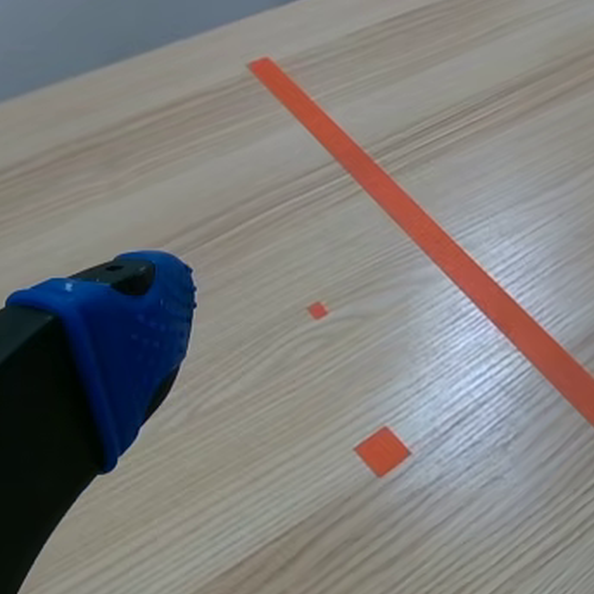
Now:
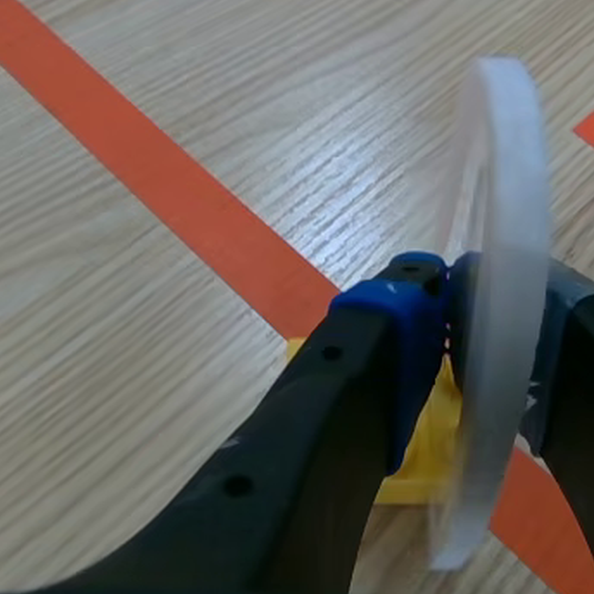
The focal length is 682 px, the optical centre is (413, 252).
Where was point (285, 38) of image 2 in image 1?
[507, 189]
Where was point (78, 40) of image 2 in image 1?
[405, 184]
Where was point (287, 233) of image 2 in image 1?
[505, 286]
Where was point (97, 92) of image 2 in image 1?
[415, 210]
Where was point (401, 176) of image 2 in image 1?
[563, 265]
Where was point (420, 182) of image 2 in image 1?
[573, 268]
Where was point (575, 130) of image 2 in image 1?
out of view
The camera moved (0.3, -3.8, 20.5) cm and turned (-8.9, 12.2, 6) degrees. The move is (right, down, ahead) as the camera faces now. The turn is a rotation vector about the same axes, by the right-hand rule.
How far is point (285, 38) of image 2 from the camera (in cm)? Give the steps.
Same point in image 1: (507, 189)
Lens distortion: small
Without the rotation = (507, 189) rotated by (8.9, -12.2, -6) degrees = (349, 78)
Disparity in x = 349 − 285 = 64 px
Pixels from centre = 349 − 413 = -64 px
Depth = (focal length × move right − pixels from centre × move ahead) ÷ disparity = (682 × 0.3 − (-64) × 20.5) ÷ 64 = (204.6 − (-1312)) ÷ 64 = 1516.6 ÷ 64 = 23.7 cm
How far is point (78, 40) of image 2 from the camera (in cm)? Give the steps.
Same point in image 1: (405, 184)
Lens distortion: small
Without the rotation = (405, 184) rotated by (8.9, -12.2, -6) degrees = (241, 80)
Disparity in x = 241 − 78 = 163 px
Pixels from centre = 241 − 413 = -172 px
Depth = (focal length × move right − pixels from centre × move ahead) ÷ disparity = (682 × 0.3 − (-172) × 20.5) ÷ 163 = (204.6 − (-3526)) ÷ 163 = 3730.6 ÷ 163 = 22.9 cm
